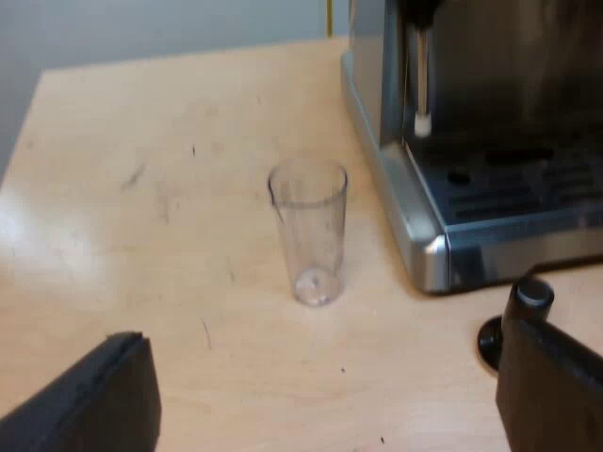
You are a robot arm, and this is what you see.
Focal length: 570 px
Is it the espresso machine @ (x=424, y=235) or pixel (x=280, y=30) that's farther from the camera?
Pixel (x=280, y=30)
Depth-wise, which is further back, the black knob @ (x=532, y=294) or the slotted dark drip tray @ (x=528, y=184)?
The slotted dark drip tray
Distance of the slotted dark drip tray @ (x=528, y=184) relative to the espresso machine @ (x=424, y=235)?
Approx. 0.096 m
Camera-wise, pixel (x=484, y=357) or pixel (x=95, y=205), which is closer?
Pixel (x=484, y=357)
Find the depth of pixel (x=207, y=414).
Approx. 0.379 m
